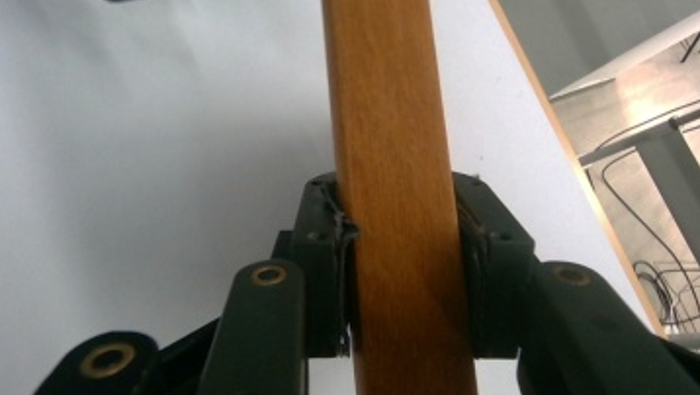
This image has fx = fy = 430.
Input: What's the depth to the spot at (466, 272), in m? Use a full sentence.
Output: The distance between the lens and the spot at (466, 272) is 0.083 meters.
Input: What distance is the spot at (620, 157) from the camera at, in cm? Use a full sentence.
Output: Looking through the camera, the spot at (620, 157) is about 206.6 centimeters away.
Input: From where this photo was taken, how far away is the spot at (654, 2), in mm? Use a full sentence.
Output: The z-distance from the camera to the spot at (654, 2) is 1313 millimeters.
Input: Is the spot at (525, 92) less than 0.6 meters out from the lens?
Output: Yes
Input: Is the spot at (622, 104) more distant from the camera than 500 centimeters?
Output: No
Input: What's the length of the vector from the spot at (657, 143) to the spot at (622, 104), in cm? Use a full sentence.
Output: In the real scene, the spot at (657, 143) and the spot at (622, 104) are separated by 94.6 centimeters, point to point.
